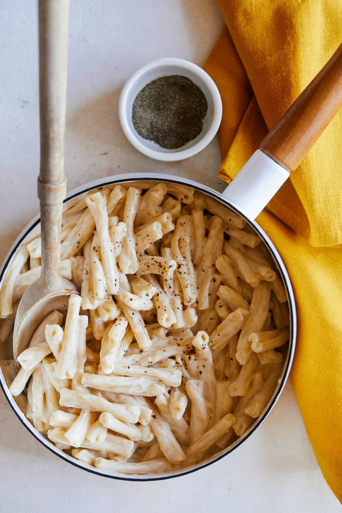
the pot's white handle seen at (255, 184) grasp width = 1.1 in
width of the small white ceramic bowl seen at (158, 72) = 2.9 in
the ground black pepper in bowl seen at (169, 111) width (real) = 2.1 in
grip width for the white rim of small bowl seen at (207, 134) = 2.9 in
